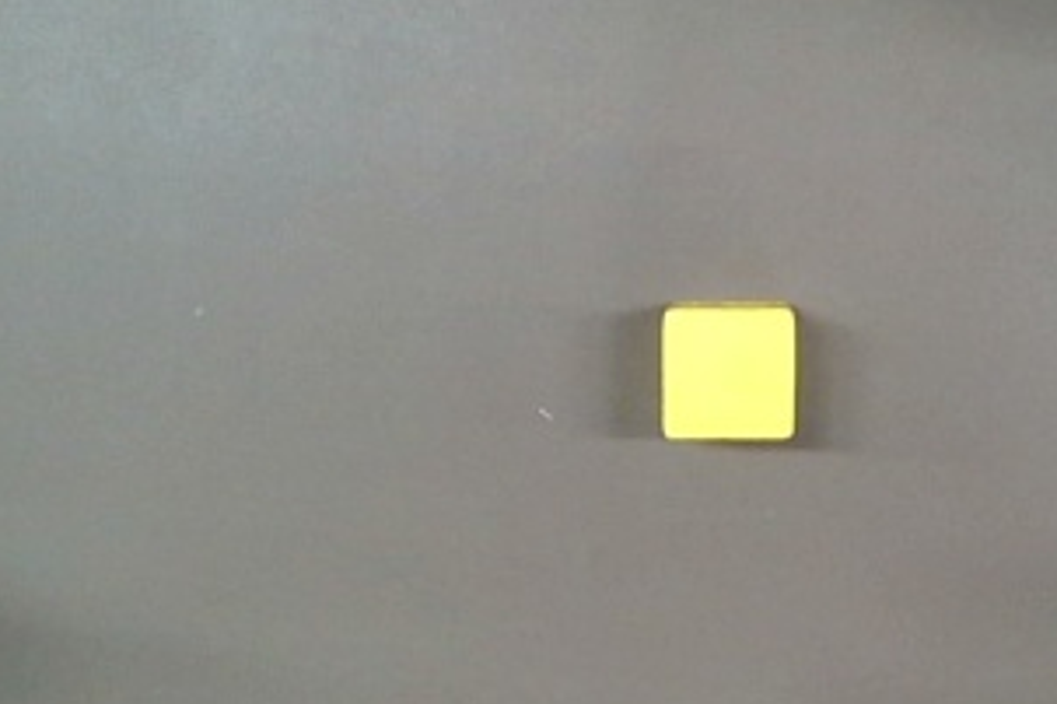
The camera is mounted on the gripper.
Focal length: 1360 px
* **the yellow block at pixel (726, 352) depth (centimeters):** 51.2
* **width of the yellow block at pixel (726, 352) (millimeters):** 50
